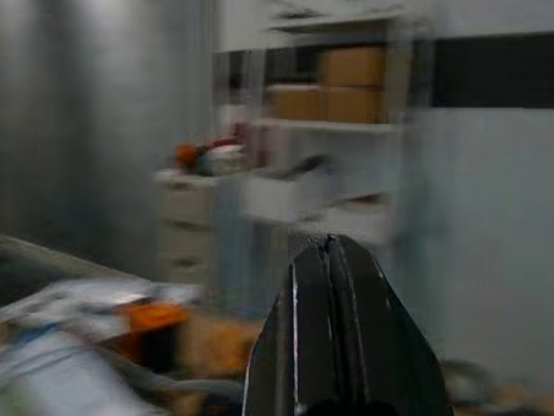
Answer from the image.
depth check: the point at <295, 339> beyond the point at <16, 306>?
no
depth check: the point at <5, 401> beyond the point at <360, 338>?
yes
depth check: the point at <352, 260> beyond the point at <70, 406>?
no
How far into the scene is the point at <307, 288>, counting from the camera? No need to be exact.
around 8 centimeters
